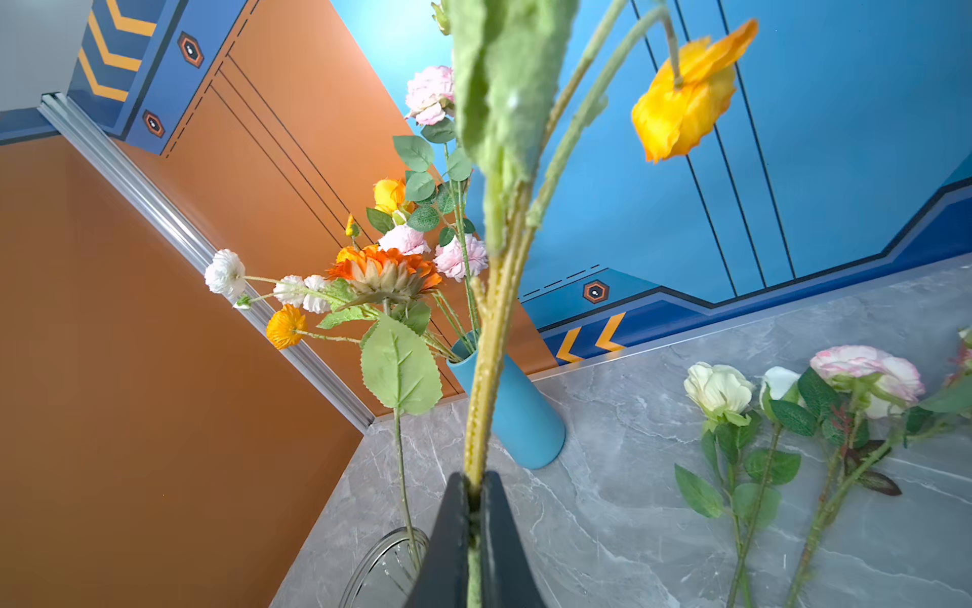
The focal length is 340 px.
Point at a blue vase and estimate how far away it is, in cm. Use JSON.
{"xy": [528, 425], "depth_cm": 49.7}
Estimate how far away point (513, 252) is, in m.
0.08
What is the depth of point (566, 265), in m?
0.59
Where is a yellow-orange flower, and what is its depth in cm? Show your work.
Pixel: (288, 321)
Edge pixels: (275, 314), (299, 342)
Size in the image = √((299 − 275)² + (342 − 314)²) = 37 px
Actual size ≈ 5.3 cm
Distance = focal length × actual size ÷ size in the image = 340 × 5.3 ÷ 37 = 48.7 cm
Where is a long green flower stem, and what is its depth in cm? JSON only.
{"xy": [777, 427], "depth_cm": 38.1}
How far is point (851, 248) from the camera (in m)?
0.46
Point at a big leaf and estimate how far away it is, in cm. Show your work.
Pixel: (400, 372)
Edge pixels: (369, 338), (434, 404)
Size in the image = √((434 − 369)² + (404 − 338)²) = 93 px
Actual size ≈ 7.7 cm
Distance = focal length × actual size ÷ size in the image = 340 × 7.7 ÷ 93 = 28.2 cm
